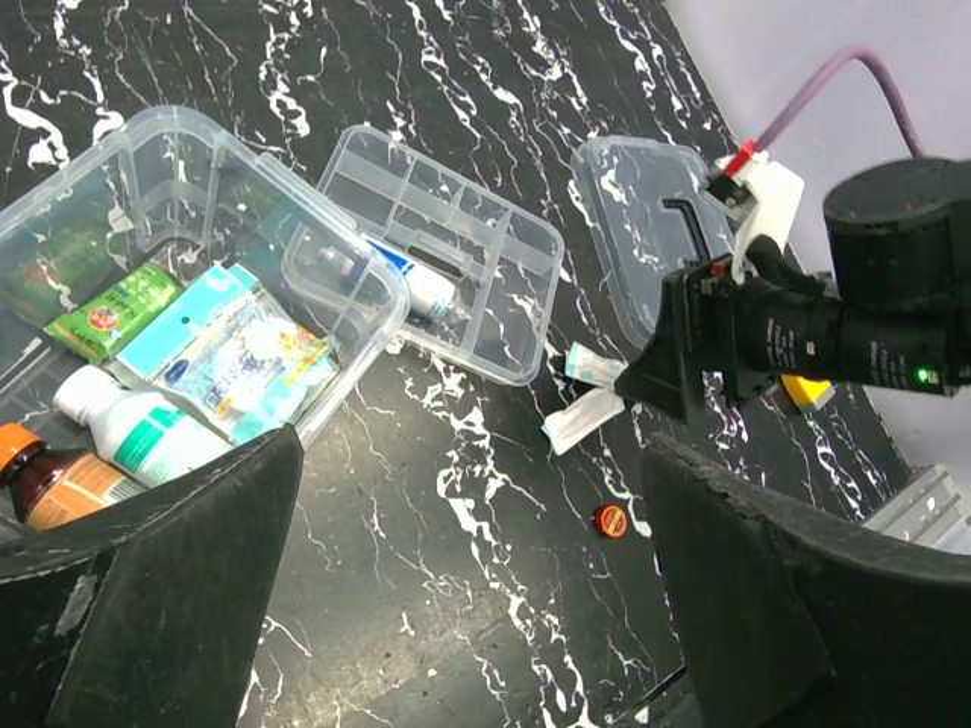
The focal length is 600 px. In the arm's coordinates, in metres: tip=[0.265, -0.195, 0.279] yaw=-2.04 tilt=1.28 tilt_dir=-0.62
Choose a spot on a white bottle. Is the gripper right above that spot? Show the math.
White bottle: pixel (149, 439)
Spot straight below the gripper: (283, 534)
Offset right in the image ≈ -0.083 m
Offset up in the image ≈ 0.041 m
Image right, in the arm's axes = (cos(yaw), sin(yaw)) = (cos(-2.04), sin(-2.04)) = (-0.452, -0.892)
Image up, in the arm's axes = (-sin(yaw), cos(yaw)) = (0.892, -0.452)
Move = offset right × image right + offset up × image up = -0.083 × (-0.452, -0.892) + 0.041 × (0.892, -0.452) = (0.074, 0.056) m
New position = tip + move = (0.265, -0.195) + (0.074, 0.056) = (0.339, -0.139) m
Distance to move = √(0.074² + 0.056²) = 0.093 m
Lined up (within 0.02 m)? 0.093 ≥ 0.02, so no
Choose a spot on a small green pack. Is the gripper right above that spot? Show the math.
Small green pack: pixel (96, 329)
Spot straight below the gripper: (283, 534)
Offset right in the image ≈ -0.122 m
Offset up in the image ≈ 0.105 m
Image right, in the arm's axes = (cos(yaw), sin(yaw)) = (cos(-2.04), sin(-2.04)) = (-0.452, -0.892)
Image up, in the arm's axes = (-sin(yaw), cos(yaw)) = (0.892, -0.452)
Move = offset right × image right + offset up × image up = -0.122 × (-0.452, -0.892) + 0.105 × (0.892, -0.452) = (0.149, 0.061) m
New position = tip + move = (0.265, -0.195) + (0.149, 0.061) = (0.414, -0.134) m
Distance to move = √(0.149² + 0.061²) = 0.161 m
Lined up (within 0.02 m)? 0.161 ≥ 0.02, so no
